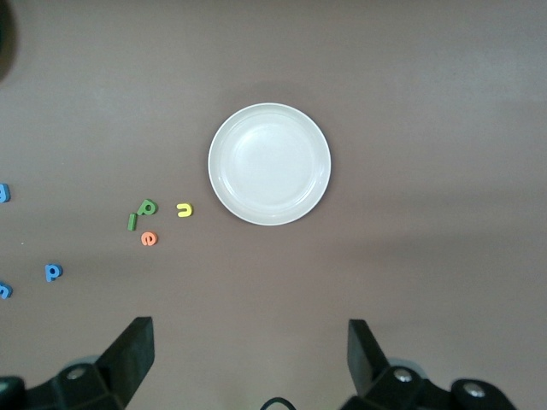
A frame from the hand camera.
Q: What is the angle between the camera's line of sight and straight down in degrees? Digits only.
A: 12
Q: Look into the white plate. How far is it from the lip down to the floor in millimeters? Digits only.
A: 20
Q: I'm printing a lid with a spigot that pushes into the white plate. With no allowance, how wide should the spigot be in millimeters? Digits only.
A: 187
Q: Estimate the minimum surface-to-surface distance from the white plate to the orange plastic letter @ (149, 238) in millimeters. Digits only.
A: 137
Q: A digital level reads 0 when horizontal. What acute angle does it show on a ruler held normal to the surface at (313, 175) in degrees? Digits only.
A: 63
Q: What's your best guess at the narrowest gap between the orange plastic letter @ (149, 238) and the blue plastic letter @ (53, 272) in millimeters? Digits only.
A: 165
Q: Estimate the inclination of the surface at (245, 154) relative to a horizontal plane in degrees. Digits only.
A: 1
